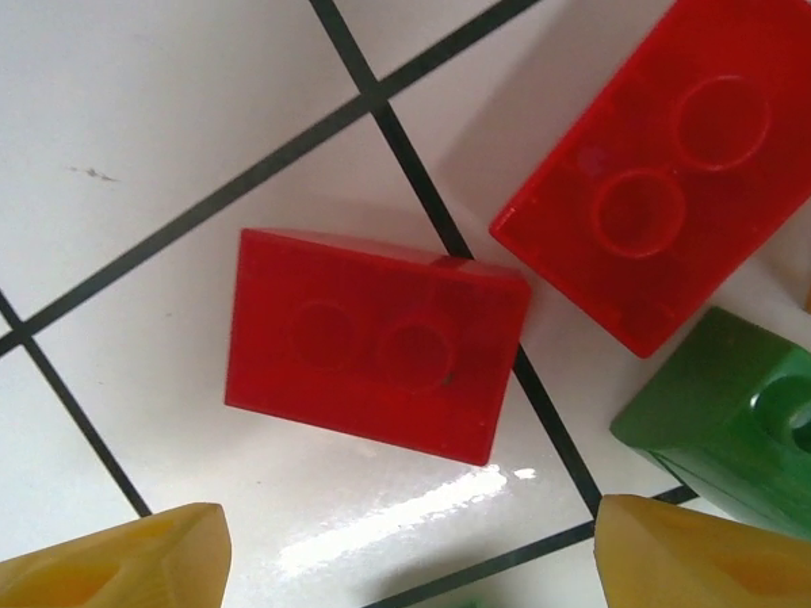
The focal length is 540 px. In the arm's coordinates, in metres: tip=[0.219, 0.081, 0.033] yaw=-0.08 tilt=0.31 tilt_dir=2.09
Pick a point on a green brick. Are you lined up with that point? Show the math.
Green brick: pixel (737, 421)
Where the gripper would land: (428, 464)
Offset right in the image: about 0.049 m
Offset up in the image: about 0.022 m
Image right, in the arm's axes = (cos(yaw), sin(yaw)) = (cos(-0.08), sin(-0.08)) = (0.997, -0.080)
Image up, in the arm's axes = (-sin(yaw), cos(yaw)) = (0.080, 0.997)
Move = offset right * image right + offset up * image up = 0.049 * (0.997, -0.080) + 0.022 * (0.080, 0.997) = (0.051, 0.018) m
New position = tip + move = (0.219, 0.081) + (0.051, 0.018) = (0.270, 0.099) m
Length of the move = sqrt(0.051^2 + 0.018^2) = 0.054 m
Lined up (within 0.02 m)? 0.054 >= 0.02, so no
